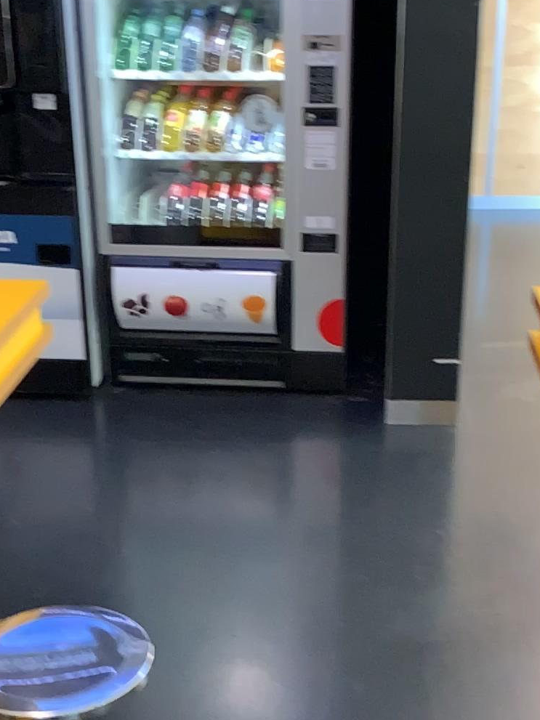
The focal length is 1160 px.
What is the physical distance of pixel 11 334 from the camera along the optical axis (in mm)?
2264

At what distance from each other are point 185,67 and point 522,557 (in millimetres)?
2130

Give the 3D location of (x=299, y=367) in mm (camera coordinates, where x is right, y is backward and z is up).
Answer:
(110, -4304, -28)

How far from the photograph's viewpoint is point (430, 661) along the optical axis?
264cm

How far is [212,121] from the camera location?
13.7 feet

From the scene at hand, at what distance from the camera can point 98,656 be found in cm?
164

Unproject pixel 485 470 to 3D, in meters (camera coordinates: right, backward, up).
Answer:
(0.68, -3.64, -0.35)

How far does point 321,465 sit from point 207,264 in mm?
896

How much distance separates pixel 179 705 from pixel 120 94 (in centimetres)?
237

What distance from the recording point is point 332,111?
3936 mm

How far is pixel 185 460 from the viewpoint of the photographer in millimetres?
3723

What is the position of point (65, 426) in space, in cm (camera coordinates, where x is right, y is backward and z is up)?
(-70, -398, -23)

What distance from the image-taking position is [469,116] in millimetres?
3619

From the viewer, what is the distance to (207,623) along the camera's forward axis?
2805 mm

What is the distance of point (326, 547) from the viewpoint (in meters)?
3.17
